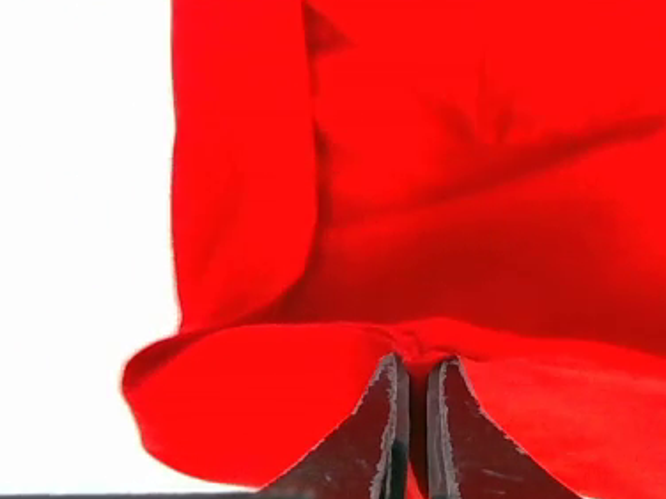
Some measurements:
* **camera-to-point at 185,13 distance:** 0.259 m.
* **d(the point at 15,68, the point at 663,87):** 0.245 m.
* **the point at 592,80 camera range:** 0.264 m.
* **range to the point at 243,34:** 0.255 m.
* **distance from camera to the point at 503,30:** 0.262 m.
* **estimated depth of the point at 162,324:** 0.277 m.
